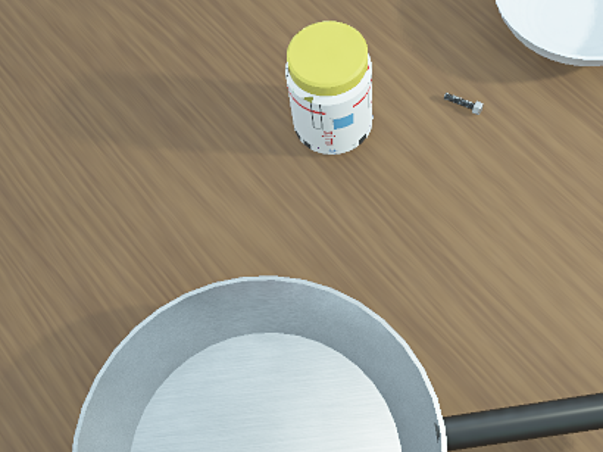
The real-world distance between point (516, 339) and the pan at (291, 440) is approximately 17.3 cm.
The distance between the lens and the jar at (330, 87) is 62.5 cm.
The pan at (291, 440) sits 60.7 cm from the camera.
The range from the camera to point (516, 339) is 63.0 cm.
The z-distance from the camera to point (49, 64) is 77.1 cm.
Between point (571, 27) and the jar at (330, 87), the distance is 24.0 cm.
